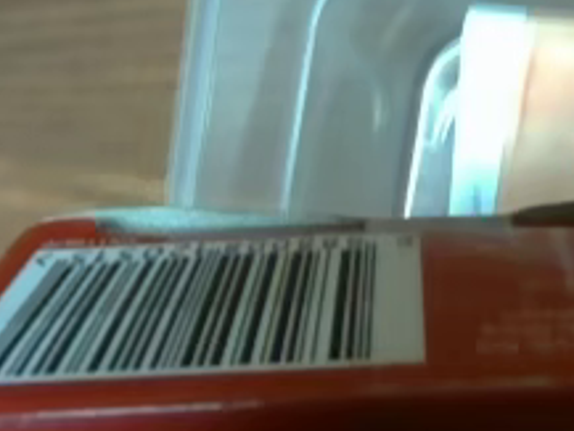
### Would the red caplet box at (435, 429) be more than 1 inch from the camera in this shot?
Yep.

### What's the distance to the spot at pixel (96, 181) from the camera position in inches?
10.4

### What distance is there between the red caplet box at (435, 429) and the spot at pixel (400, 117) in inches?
7.1

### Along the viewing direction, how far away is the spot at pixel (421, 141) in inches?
8.7

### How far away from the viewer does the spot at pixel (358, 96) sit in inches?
9.1

